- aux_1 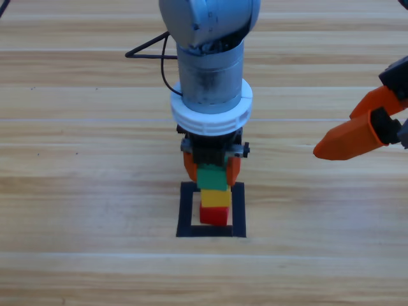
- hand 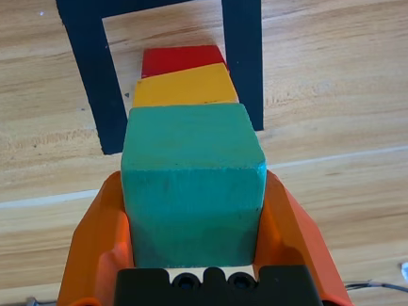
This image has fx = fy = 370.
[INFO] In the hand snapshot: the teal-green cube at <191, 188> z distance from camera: 4.2 inches
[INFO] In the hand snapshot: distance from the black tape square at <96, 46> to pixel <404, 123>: 7.6 inches
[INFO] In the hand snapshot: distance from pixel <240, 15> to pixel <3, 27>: 4.9 inches
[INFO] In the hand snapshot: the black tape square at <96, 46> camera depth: 7.8 inches
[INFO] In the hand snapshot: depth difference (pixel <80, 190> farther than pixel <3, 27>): 2.5 inches
